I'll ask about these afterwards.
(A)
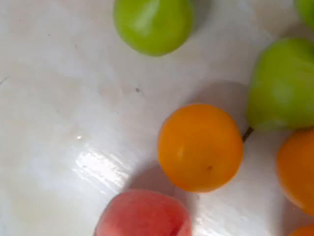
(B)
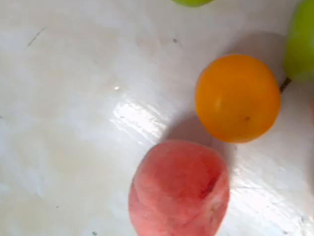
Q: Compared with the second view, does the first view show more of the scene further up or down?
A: up
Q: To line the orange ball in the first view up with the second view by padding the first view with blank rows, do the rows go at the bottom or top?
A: bottom
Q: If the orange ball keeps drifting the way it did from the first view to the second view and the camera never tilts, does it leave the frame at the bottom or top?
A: top
